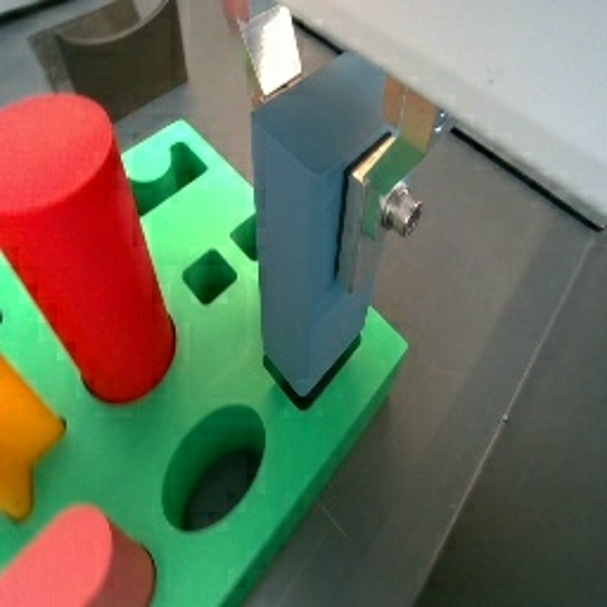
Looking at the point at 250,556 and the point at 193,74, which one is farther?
the point at 193,74

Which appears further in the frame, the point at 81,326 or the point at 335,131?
the point at 81,326

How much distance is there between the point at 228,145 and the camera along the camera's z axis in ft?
1.227

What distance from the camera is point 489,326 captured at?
0.288 metres

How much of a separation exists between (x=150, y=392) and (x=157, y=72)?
30.4 cm

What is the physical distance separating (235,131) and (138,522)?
0.302 m

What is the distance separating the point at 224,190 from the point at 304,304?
0.491 ft

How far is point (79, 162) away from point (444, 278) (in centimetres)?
26.9

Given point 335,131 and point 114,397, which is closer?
point 335,131

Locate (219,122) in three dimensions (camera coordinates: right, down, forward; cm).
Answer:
(-8.1, -14.6, 39.1)

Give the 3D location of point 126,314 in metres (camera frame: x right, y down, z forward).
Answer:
(-0.074, 0.003, 0.161)

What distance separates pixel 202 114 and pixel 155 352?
0.886 ft

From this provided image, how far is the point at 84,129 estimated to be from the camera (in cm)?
13.4

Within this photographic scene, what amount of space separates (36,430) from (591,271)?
387mm

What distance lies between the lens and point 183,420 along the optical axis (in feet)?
0.624

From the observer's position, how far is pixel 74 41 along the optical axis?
32.6cm

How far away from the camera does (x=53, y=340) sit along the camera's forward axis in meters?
0.207

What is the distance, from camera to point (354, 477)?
23.0 centimetres

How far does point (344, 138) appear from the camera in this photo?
4.60 inches

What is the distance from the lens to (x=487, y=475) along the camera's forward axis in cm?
22.8

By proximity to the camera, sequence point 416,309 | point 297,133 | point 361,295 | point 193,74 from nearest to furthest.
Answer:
point 297,133 → point 361,295 → point 416,309 → point 193,74

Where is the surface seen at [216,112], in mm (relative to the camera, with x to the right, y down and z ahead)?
(-85, -156, 398)

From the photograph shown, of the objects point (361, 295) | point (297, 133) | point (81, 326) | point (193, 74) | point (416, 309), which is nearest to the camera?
point (297, 133)
